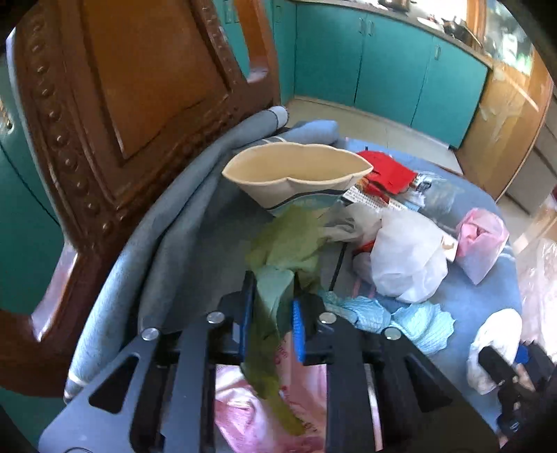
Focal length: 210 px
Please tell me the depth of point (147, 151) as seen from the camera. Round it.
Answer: About 5in.
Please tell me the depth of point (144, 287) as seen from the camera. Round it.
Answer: About 4in.
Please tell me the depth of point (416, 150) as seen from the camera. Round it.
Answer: About 41in.
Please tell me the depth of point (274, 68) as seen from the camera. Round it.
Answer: About 10in.
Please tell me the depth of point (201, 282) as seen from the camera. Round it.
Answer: About 7in.
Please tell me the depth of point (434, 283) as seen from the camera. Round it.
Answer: About 5in.
